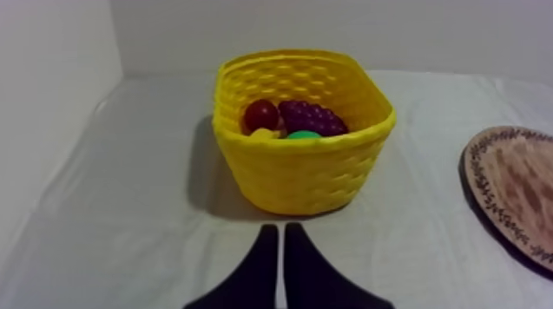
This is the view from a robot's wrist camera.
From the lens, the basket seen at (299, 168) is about 31.2 centimetres away.
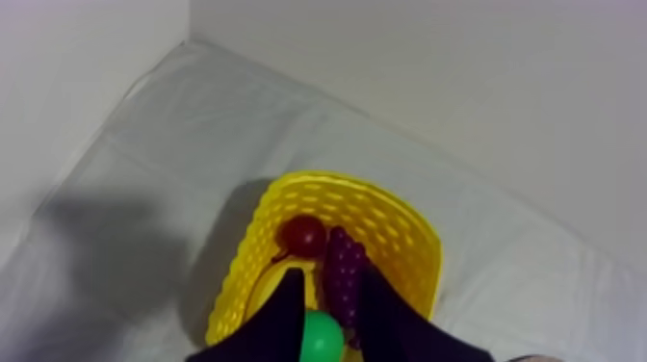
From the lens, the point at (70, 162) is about 42.3 centimetres away.
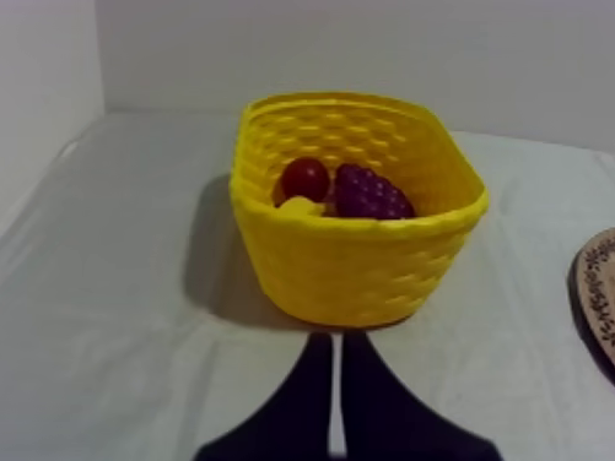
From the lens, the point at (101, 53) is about 66.7 centimetres away.
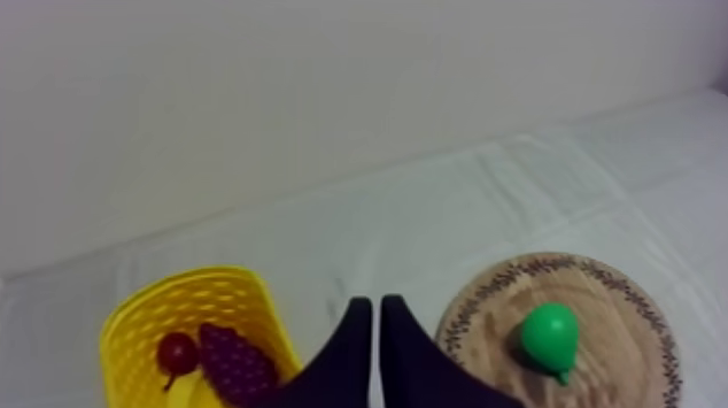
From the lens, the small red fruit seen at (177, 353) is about 45.8 centimetres away.
